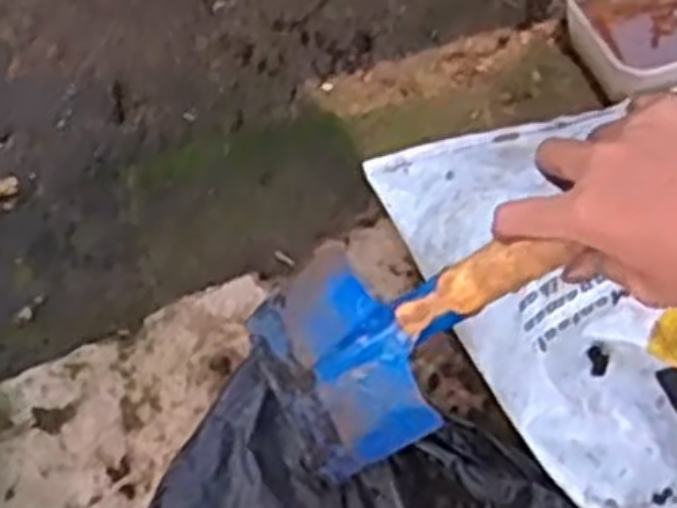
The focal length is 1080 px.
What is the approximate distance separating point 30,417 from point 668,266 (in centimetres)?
42.6

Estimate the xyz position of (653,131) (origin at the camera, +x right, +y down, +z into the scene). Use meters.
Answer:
(0.126, -0.049, 0.431)

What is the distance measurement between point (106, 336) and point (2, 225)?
0.446ft

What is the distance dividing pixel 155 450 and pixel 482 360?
0.208 metres

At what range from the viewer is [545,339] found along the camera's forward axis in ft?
2.049

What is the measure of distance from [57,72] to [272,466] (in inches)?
16.26

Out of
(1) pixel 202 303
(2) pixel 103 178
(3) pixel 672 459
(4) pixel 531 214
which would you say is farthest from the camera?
(2) pixel 103 178

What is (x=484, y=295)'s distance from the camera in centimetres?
51.5

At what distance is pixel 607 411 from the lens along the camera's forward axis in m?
0.625

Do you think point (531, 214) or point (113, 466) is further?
point (113, 466)

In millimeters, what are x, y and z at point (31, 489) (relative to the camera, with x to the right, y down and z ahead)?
(-189, 144, 667)

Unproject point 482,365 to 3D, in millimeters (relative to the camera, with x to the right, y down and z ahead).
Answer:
(88, 67, 668)

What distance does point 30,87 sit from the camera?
2.856 ft

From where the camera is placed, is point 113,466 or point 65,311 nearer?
point 113,466

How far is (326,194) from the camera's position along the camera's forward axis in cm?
76.1

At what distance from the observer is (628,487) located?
0.617 m

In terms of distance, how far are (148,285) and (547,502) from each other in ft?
1.001

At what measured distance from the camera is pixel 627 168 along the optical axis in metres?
0.428

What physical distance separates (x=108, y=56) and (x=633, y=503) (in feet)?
1.742

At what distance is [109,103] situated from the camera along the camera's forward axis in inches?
33.71

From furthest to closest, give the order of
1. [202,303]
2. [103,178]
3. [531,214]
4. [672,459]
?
[103,178], [202,303], [672,459], [531,214]

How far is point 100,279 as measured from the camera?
76.0 centimetres

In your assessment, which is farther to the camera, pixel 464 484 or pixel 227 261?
pixel 227 261
